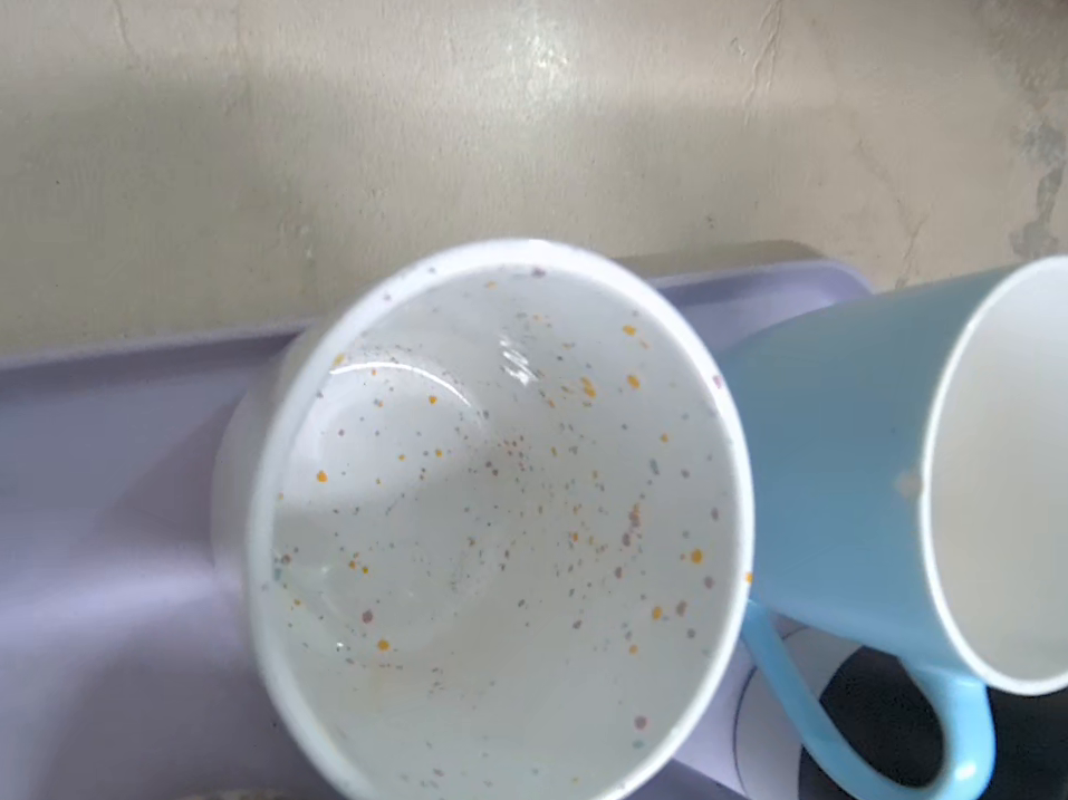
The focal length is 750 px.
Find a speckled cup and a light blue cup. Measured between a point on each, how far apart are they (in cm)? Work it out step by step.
Speckled cup: at (487, 468), depth ≈ 21.1 cm
Light blue cup: at (978, 510), depth ≈ 19.6 cm
Difference across the image ≈ 12.9 cm
Depth difference = 21.1 - 19.6 = 1.5 cm
Straight-line distance = √(difference across the image² + depth difference²) = √(12.9² + 1.5²) = 13.0 cm
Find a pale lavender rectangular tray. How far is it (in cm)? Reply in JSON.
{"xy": [69, 700], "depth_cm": 18.1}
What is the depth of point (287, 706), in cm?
10.5
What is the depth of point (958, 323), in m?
0.140
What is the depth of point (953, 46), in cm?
28.1
